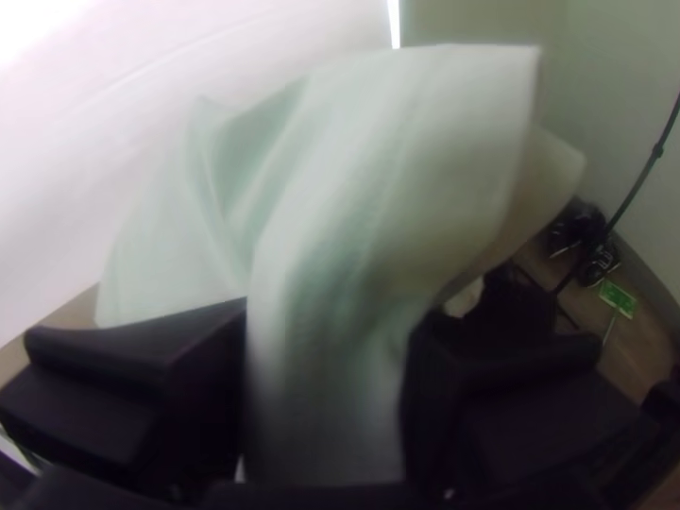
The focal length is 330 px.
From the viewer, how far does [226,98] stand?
45.9 centimetres

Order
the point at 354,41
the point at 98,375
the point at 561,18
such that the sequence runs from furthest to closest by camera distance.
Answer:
the point at 561,18
the point at 354,41
the point at 98,375

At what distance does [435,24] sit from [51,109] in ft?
2.395

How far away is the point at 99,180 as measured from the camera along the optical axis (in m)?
0.415

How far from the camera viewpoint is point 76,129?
0.336 meters

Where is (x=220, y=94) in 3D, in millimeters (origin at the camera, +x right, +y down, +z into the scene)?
(-190, -254, 448)

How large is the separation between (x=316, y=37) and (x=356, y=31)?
0.280 ft

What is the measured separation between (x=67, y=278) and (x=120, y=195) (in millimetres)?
225

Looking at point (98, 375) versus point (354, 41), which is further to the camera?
point (354, 41)

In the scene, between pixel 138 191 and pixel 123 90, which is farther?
pixel 138 191

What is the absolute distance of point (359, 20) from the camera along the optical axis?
47.8 centimetres

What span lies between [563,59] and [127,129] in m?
1.141

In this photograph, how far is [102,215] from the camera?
45.4 cm

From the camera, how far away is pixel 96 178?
408mm

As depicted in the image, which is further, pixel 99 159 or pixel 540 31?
pixel 540 31

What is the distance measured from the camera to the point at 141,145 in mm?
424

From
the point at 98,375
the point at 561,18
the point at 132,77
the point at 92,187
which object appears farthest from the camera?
the point at 561,18

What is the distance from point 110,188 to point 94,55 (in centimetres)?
22.8

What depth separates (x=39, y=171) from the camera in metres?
0.330

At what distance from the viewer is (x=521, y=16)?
64.2cm

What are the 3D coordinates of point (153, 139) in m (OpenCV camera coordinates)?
(-0.296, -0.178, 0.430)

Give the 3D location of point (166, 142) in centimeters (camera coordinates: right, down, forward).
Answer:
(-27.9, -17.7, 44.6)

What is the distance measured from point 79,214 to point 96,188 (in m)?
0.063
